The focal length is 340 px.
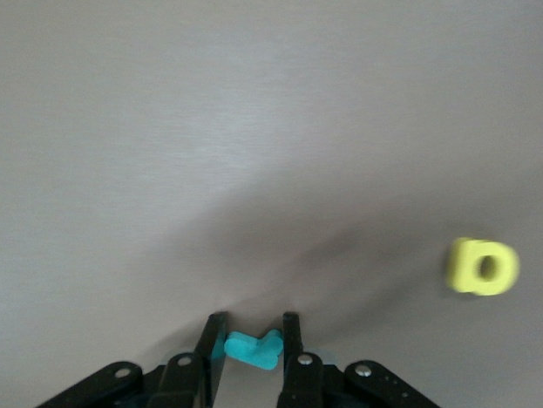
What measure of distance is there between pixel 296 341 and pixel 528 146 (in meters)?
0.134

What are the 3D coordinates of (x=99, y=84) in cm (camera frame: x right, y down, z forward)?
(-7.8, -5.5, 15.4)

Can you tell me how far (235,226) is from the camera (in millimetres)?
156

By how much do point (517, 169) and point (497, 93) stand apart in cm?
3.5

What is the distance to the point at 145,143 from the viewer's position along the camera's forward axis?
15.5 cm

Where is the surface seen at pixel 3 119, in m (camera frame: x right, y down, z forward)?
(-0.124, -0.039, 0.156)

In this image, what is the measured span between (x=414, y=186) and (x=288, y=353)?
3.58 inches

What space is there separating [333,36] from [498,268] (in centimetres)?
12.7

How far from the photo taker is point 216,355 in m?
0.139

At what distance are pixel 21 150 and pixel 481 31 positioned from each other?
8.49 inches

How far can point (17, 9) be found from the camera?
0.502ft

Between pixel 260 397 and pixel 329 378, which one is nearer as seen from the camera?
pixel 329 378

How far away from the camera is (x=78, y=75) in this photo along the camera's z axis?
0.154 meters

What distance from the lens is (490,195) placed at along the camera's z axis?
15.2 cm

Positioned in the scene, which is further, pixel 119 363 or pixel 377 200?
pixel 377 200

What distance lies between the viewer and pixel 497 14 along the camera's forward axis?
0.148 meters

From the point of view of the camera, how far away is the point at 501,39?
148 mm

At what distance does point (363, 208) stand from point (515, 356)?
100mm

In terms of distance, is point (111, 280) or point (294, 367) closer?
point (294, 367)

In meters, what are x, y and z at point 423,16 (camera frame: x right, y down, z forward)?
(0.067, -0.083, 0.148)

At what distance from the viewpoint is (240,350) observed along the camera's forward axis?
0.471 ft
